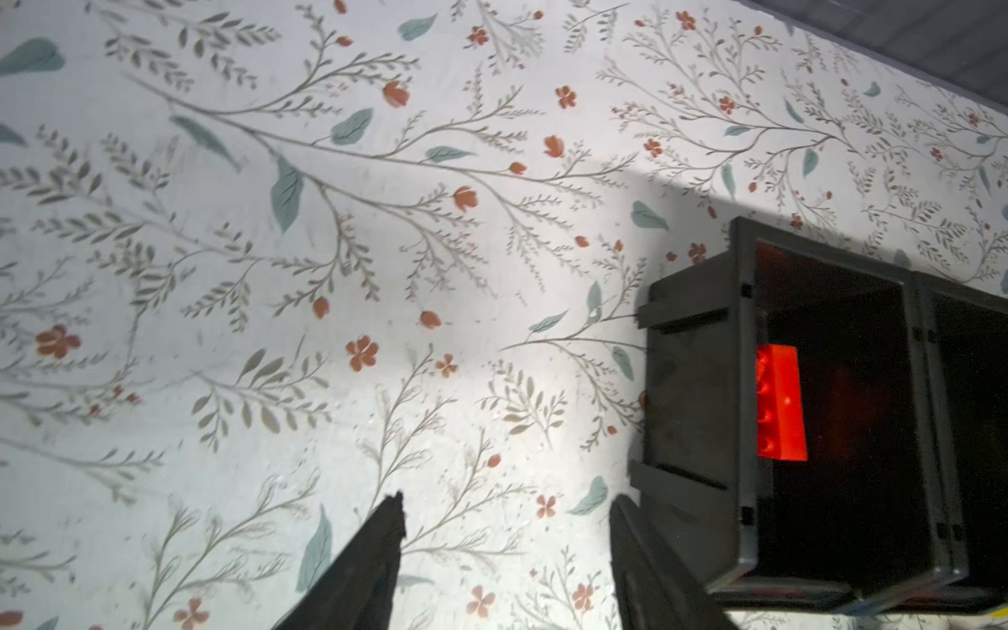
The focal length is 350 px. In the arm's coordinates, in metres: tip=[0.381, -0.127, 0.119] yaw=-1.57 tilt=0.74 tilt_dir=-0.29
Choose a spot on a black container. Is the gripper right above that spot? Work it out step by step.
Black container: at (817, 534)
Spot straight below the gripper: (454, 459)
Offset right in the image ~ 0.211 m
Offset up in the image ~ -0.043 m
Image right, in the arm's axes = (cos(yaw), sin(yaw)) = (cos(-1.57), sin(-1.57)) = (0.001, -1.000)
Image up, in the arm's axes = (-sin(yaw), cos(yaw)) = (1.000, 0.001)
Move = offset right * image right + offset up * image up = 0.211 * (0.001, -1.000) + (-0.043) * (1.000, 0.001) = (-0.043, -0.211) m
Target = tip + move = (0.381, -0.127) + (-0.043, -0.211) = (0.338, -0.338) m
Length of the move = sqrt((-0.043)**2 + (-0.211)**2) = 0.215 m
Lined up (within 0.02 m)? 0.215 >= 0.02, so no
